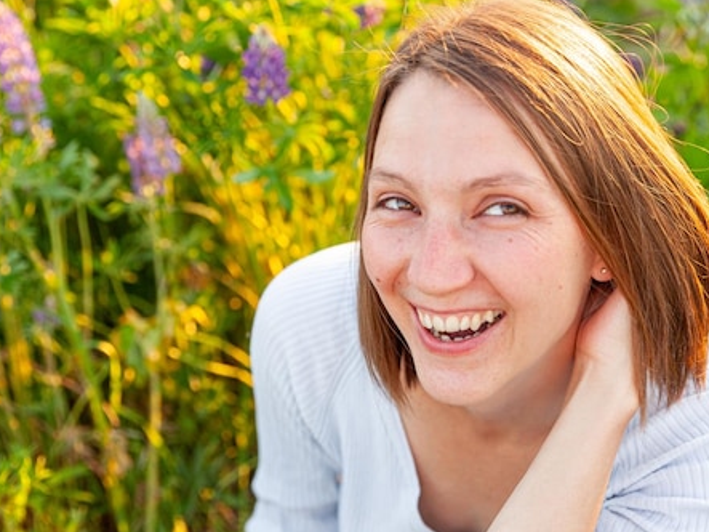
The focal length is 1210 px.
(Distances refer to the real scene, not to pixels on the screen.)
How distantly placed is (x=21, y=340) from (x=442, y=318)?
1168 mm

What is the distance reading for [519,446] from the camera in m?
1.84

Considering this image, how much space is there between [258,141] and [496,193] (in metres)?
1.06

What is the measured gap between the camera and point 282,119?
2350 millimetres

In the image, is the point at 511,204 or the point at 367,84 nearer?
the point at 511,204

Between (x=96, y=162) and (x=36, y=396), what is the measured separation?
1.70 ft

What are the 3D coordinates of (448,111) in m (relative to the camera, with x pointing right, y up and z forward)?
(0.11, 0.18, 1.43)

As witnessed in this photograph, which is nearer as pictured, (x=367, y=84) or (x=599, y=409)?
(x=599, y=409)

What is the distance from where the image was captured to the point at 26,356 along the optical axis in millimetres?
2407

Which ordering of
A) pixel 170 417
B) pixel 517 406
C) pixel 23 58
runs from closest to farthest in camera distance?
pixel 517 406
pixel 23 58
pixel 170 417

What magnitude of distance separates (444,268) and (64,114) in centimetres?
135

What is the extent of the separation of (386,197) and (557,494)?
44 cm

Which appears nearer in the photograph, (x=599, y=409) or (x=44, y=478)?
(x=599, y=409)

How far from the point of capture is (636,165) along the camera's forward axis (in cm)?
148

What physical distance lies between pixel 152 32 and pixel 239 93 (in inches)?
7.4

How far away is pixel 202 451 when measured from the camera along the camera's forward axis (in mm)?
2478

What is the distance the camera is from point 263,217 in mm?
2559

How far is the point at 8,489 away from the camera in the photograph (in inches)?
79.2

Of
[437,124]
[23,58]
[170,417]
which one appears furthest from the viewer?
[170,417]

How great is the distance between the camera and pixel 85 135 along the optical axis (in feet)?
8.53

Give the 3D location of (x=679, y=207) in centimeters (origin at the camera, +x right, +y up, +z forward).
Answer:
(42, 8, 155)

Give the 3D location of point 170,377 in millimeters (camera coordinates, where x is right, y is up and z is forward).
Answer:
(-384, -232, 2556)

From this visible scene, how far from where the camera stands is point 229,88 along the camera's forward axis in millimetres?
2271
